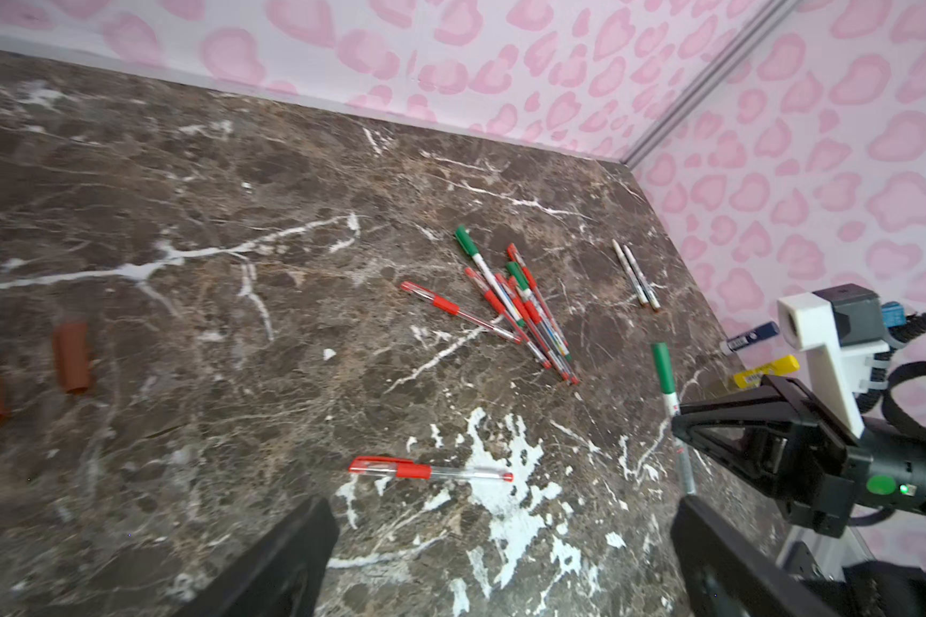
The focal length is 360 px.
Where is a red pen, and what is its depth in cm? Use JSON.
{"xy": [387, 467], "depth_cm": 29.0}
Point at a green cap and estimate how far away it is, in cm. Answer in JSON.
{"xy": [468, 247], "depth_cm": 44.8}
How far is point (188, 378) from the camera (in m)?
0.256
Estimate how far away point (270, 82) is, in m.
0.420
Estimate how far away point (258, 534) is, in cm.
24.0
